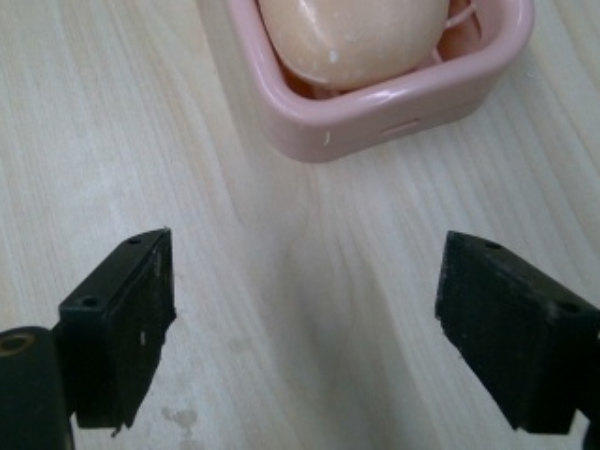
From the look of it, the spot at pixel column 201, row 122 is 15.5 centimetres from the camera.
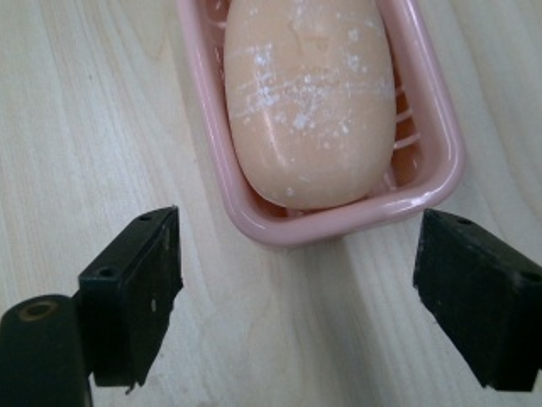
From the look of it, the spot at pixel column 453, row 178 is 12.4 centimetres from the camera.
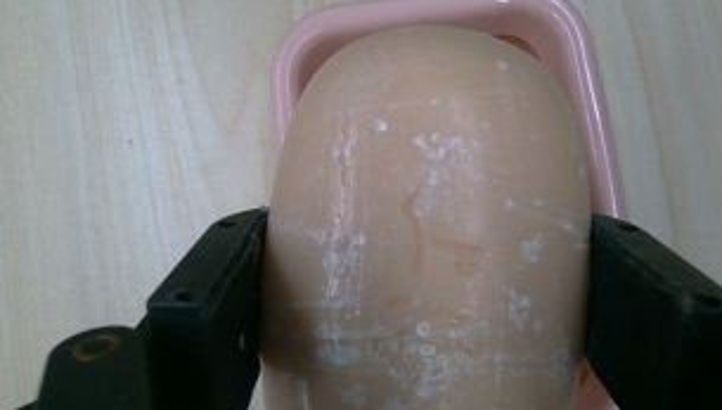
From the look of it, the pink soap dish seen at column 564, row 53 is 13.4 centimetres from the camera.
